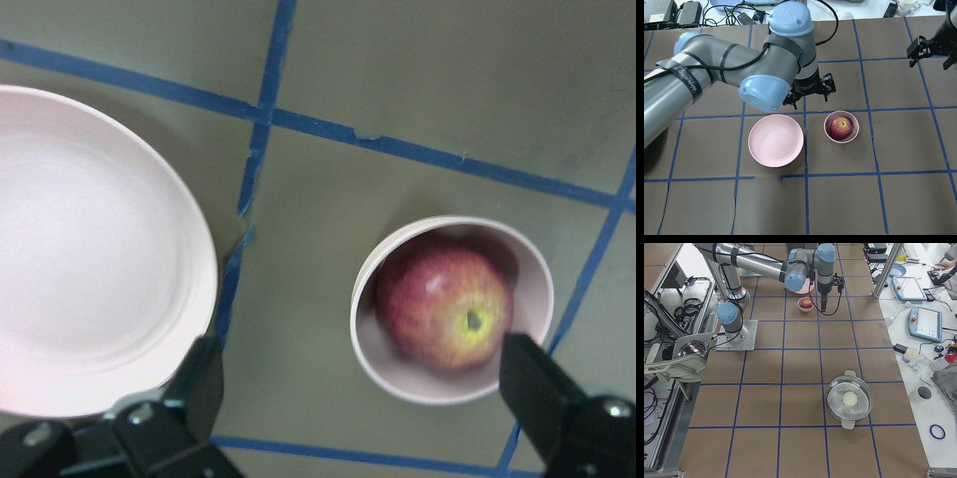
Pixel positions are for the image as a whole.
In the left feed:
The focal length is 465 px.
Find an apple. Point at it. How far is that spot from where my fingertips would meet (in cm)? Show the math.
Where the fingertips would meet: pixel (359, 349), depth ≈ 15.9 cm
Apple: pixel (448, 306), depth ≈ 24.8 cm
Ahead = object depth - fingertip depth = 24.8 - 15.9 = 8.9 cm
Right of the fingertips ≈ 5.3 cm
Down from the fingertips ≈ -0.1 cm
Distance = √(ahead² + right² + down²) = √(8.9² + 5.3² + (-0.1)²) = 10.4 cm
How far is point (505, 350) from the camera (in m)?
0.142
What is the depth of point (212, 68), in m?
0.260
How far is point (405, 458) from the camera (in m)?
0.358
